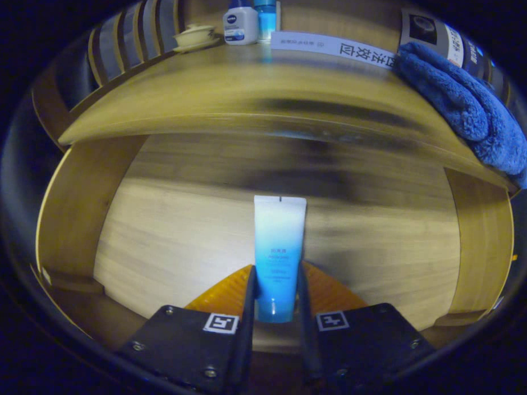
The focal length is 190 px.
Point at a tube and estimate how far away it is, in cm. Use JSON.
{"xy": [274, 274], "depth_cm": 13.0}
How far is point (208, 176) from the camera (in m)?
0.203
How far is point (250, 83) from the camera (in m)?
0.103
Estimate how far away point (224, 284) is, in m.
0.109
